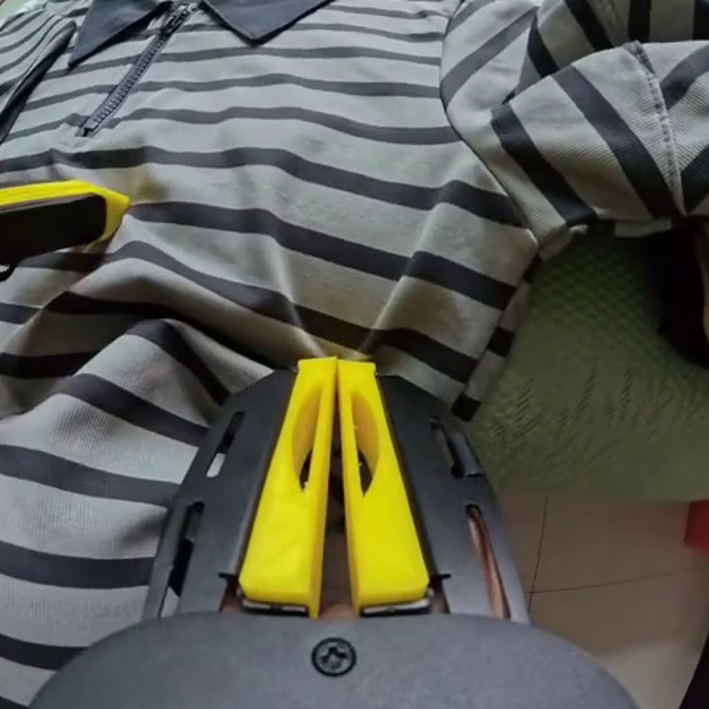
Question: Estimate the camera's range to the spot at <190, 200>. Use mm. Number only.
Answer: 179

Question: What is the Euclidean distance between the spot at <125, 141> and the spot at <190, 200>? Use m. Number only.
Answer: 0.079

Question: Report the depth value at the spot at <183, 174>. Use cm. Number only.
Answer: 18.2

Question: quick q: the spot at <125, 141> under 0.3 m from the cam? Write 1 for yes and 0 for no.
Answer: 1

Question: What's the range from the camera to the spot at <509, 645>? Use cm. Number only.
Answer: 4.2

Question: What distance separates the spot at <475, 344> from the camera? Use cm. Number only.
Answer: 16.6

